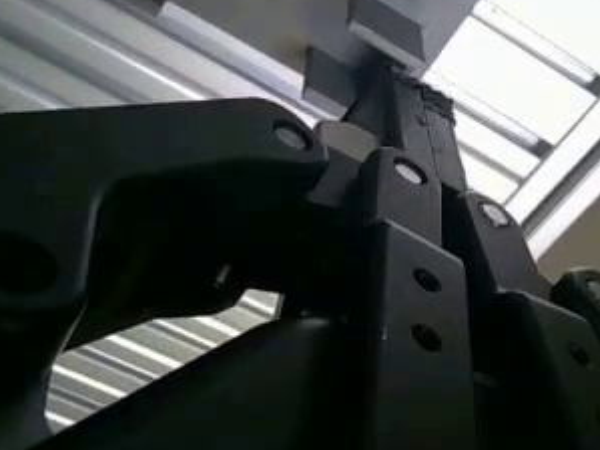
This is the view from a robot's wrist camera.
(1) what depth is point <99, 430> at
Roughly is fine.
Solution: 7 cm
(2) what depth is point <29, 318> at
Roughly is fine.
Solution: 7 cm
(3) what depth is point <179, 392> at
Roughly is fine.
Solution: 8 cm
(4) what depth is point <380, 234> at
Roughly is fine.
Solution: 10 cm
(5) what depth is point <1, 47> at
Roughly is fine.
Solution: 35 cm
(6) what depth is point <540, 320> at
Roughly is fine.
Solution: 10 cm
